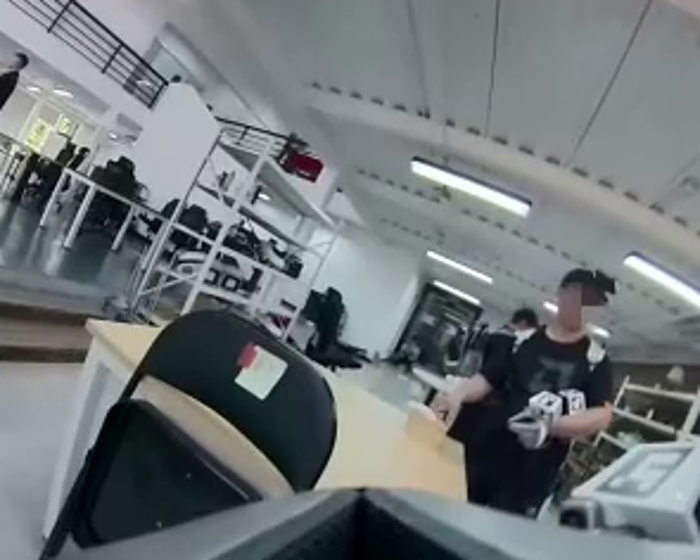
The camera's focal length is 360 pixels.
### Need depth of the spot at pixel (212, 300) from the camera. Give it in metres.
3.26 meters

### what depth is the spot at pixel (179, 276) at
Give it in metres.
2.81 meters

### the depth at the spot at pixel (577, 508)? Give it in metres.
0.17 meters

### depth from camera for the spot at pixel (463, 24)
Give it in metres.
1.88 meters

